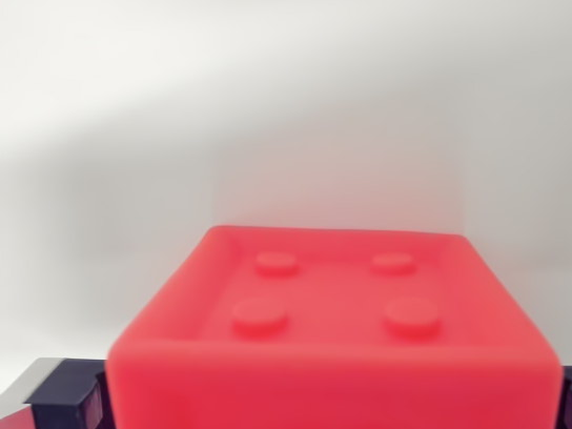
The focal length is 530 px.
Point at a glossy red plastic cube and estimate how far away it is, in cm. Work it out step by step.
Position in the image: (300, 358)
Edge pixels: (109, 356), (555, 356)
Apparent size = 555 − 109 = 446 px
Actual size ≈ 5.5 cm
Distance from the camera = focal length × actual size ÷ apparent size = 530 × 5.5 ÷ 446 = 6.5 cm
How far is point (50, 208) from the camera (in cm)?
11.0
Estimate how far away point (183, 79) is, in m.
0.10
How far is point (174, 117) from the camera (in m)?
0.10
